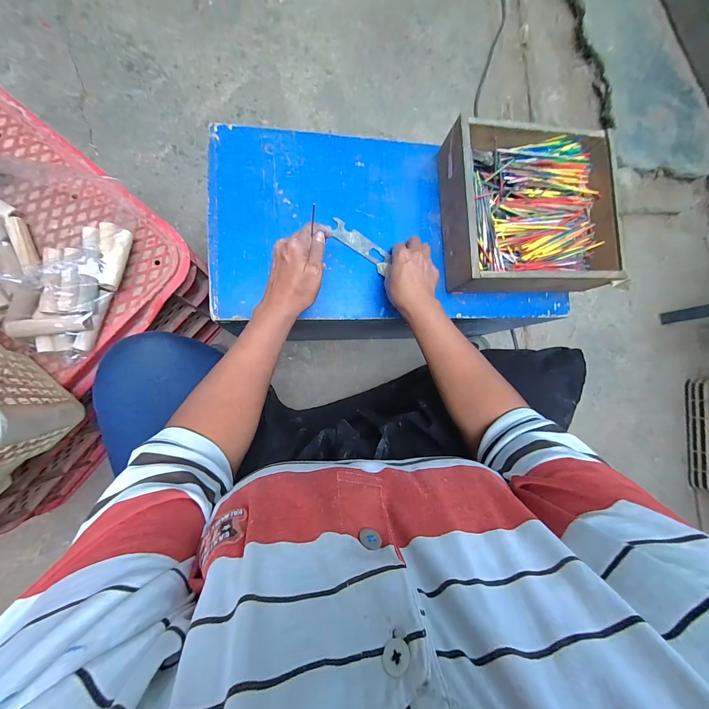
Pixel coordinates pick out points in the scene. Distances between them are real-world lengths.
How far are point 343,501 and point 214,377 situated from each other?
7.40 inches

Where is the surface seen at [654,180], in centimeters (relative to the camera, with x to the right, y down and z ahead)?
(87.3, -50.6, 91.8)

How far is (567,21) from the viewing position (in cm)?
90.2

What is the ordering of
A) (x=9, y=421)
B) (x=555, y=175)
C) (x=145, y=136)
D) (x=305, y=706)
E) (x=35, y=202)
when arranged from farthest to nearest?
(x=145, y=136) → (x=555, y=175) → (x=35, y=202) → (x=9, y=421) → (x=305, y=706)

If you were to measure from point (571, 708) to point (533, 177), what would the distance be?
1.959 ft

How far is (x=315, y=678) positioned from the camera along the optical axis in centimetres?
13.2

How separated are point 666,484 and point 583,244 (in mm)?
873

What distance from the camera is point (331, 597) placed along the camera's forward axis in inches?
6.15

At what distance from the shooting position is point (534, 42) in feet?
2.981

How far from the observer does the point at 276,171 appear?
48.5 centimetres

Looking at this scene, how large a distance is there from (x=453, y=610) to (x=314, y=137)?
0.593 m

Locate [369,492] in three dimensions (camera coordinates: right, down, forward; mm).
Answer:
(11, 97, 221)

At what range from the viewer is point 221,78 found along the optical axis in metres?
0.776

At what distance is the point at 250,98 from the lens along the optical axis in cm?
78.7

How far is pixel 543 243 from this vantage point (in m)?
0.506

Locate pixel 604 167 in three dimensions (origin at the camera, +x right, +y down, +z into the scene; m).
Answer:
(0.399, -0.298, 0.503)

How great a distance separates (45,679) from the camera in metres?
0.118

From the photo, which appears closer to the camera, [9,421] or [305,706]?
[305,706]

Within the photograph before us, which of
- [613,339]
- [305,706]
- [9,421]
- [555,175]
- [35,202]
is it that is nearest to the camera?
[305,706]

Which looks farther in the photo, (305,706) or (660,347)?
(660,347)

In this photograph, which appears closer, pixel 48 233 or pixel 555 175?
pixel 48 233

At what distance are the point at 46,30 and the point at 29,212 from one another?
67.2cm

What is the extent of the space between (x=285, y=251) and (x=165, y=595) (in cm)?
31.1
